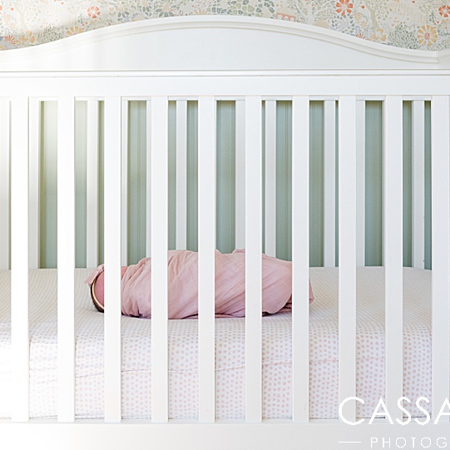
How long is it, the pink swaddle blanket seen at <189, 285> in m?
0.50 meters.
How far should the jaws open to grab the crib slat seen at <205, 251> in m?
0.03 meters.
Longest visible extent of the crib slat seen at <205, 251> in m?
0.64 meters.
